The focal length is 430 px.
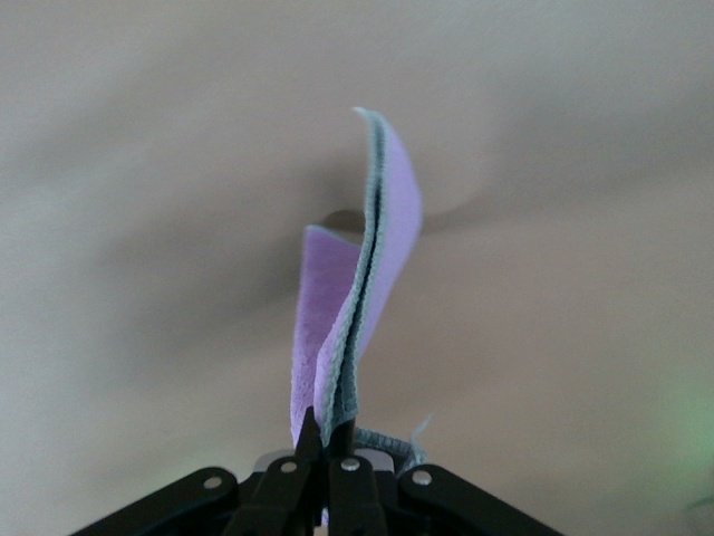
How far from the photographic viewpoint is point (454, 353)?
0.447 meters

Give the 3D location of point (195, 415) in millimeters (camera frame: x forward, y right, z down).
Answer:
(528, -201, 180)

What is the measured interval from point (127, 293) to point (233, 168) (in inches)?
7.51

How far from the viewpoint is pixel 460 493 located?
10.2 cm

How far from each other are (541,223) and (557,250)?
31mm

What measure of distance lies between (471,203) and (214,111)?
0.236 metres

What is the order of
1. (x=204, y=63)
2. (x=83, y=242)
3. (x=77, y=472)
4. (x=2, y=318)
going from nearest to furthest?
1. (x=204, y=63)
2. (x=83, y=242)
3. (x=2, y=318)
4. (x=77, y=472)

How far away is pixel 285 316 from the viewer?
1.475 ft

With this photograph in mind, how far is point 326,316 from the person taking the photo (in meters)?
0.267

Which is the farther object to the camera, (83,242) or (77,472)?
(77,472)

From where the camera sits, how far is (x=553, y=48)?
32.2 centimetres

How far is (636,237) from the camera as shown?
0.376 m

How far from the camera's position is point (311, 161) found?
1.244ft

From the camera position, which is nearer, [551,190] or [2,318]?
[551,190]

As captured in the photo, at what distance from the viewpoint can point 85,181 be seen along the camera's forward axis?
0.407 meters

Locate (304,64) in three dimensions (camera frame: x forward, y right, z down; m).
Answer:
(0.346, -0.045, -0.165)

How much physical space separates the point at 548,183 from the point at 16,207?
1.666 ft

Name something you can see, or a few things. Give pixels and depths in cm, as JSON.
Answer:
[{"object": "towel", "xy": [373, 268], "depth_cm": 16.3}]
